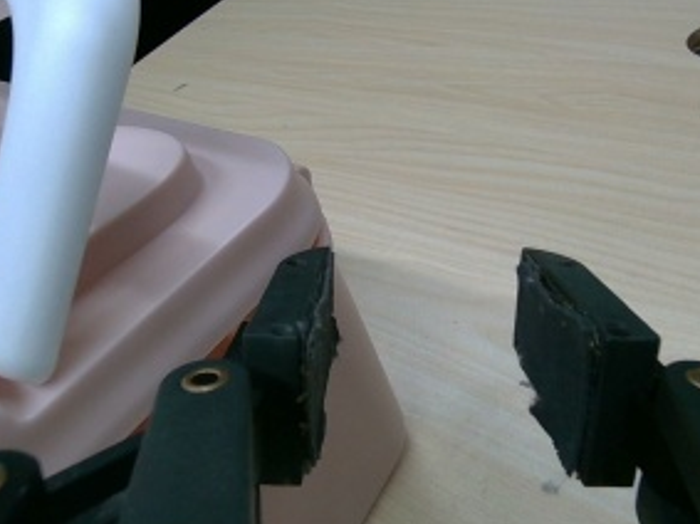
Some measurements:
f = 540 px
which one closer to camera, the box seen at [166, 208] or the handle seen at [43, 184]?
handle

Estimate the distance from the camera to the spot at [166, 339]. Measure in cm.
11.3

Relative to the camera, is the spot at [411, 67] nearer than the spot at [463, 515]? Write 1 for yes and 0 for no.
0

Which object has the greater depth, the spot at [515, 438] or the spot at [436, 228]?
spot at [436, 228]

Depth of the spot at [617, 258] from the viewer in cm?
26.0

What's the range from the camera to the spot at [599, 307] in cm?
7.6

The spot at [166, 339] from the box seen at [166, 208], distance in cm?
3.3

